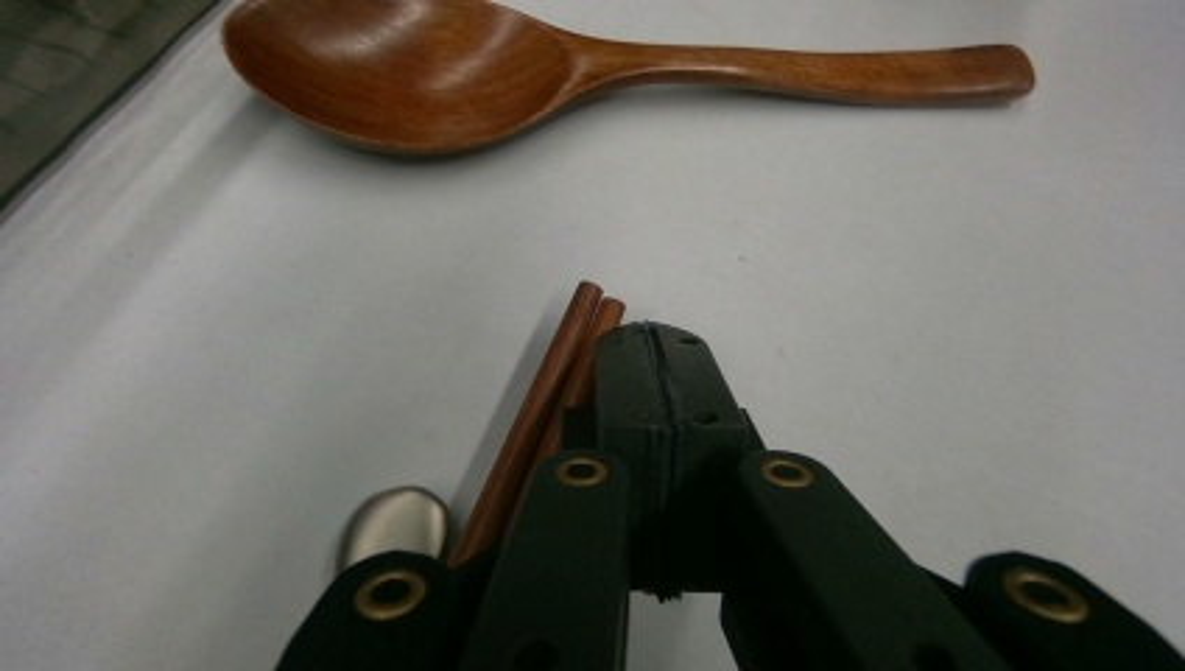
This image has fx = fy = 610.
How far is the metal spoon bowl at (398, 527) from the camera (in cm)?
9.7
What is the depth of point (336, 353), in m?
0.112
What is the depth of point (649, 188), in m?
0.132
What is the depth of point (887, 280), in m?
0.129
